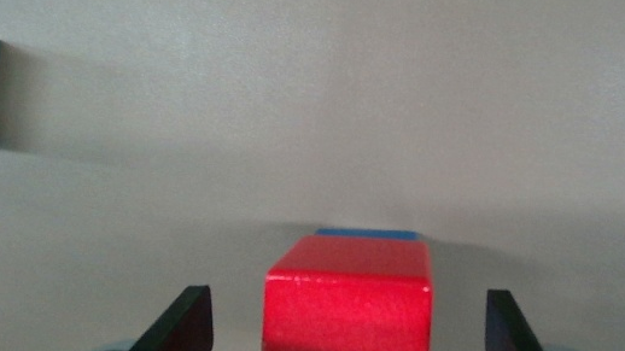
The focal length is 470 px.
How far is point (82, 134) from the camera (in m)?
0.241
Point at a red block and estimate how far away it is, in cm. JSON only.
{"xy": [348, 300], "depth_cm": 15.5}
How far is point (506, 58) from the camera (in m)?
0.229
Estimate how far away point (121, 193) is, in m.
0.240
